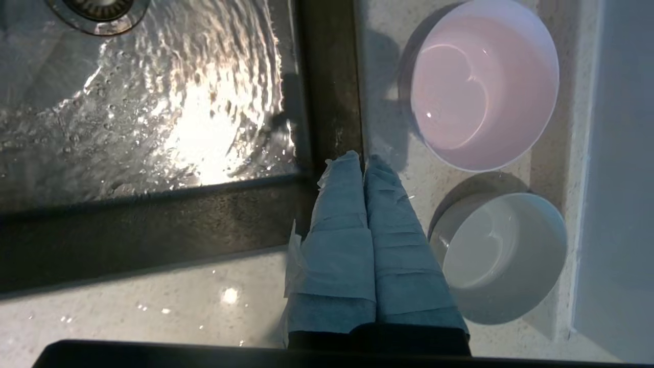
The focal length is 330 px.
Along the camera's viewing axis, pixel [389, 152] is 11.4 inches out.
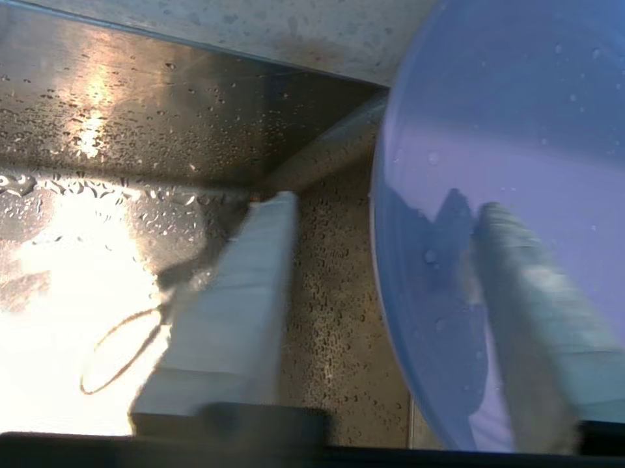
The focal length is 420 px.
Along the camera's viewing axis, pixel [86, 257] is 13.2 inches out.
